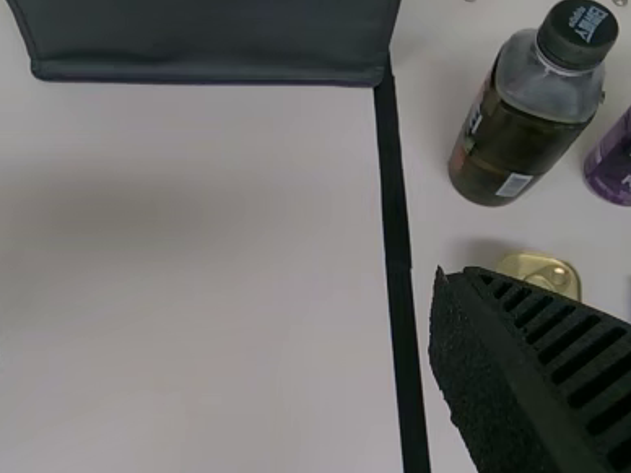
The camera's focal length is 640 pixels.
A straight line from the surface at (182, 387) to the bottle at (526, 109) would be 28.6 centimeters long.
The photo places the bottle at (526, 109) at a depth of 40.8 centimeters.
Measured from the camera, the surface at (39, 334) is 43.4 centimeters away.
